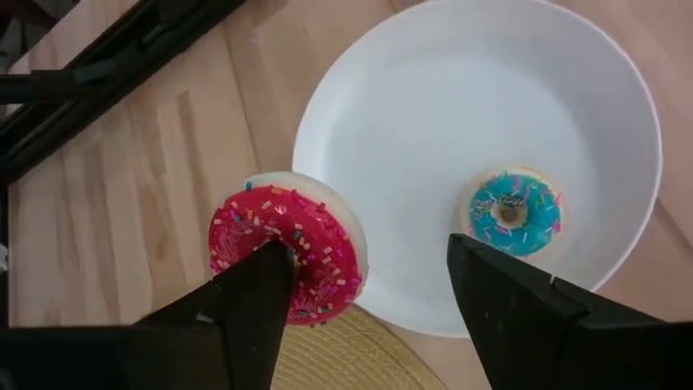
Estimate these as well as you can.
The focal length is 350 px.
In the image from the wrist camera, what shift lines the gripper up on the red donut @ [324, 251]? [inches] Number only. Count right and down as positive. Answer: (-0.6, -0.3)
